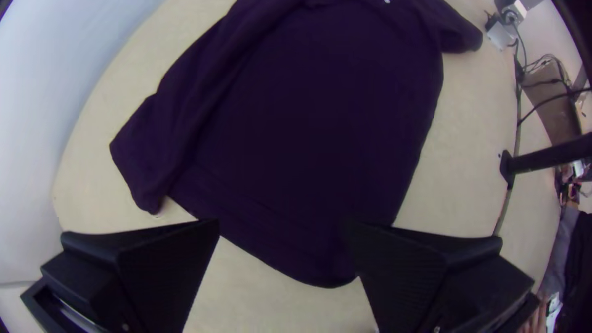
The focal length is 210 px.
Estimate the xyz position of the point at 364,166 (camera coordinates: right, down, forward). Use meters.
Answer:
(0.092, -0.005, 0.222)

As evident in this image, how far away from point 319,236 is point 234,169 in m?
0.12

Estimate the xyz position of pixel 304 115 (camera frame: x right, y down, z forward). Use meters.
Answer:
(0.027, -0.064, 0.238)

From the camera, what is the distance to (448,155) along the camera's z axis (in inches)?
8.44

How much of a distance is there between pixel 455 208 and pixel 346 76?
0.731 ft

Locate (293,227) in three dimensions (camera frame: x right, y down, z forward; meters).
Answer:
(0.014, 0.061, 0.223)

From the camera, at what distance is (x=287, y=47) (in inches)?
9.83

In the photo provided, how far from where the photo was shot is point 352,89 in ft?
0.77

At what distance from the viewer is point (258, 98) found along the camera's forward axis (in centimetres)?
24.5

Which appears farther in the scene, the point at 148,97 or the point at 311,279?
the point at 148,97

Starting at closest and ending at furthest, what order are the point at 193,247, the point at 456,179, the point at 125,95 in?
the point at 193,247, the point at 456,179, the point at 125,95

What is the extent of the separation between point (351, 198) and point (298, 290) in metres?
0.12

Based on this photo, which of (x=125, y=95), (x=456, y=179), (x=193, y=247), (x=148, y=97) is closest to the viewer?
(x=193, y=247)

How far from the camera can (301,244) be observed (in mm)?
219

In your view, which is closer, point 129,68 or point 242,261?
point 242,261

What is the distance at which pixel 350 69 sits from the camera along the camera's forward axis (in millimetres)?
239

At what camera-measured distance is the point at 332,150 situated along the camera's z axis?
23.0cm

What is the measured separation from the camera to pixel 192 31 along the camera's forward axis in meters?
0.28

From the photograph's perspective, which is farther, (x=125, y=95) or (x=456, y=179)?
(x=125, y=95)

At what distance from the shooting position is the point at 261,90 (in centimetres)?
24.6

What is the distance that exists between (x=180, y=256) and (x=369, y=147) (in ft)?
0.71

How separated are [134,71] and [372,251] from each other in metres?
0.43

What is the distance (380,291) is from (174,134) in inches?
9.55
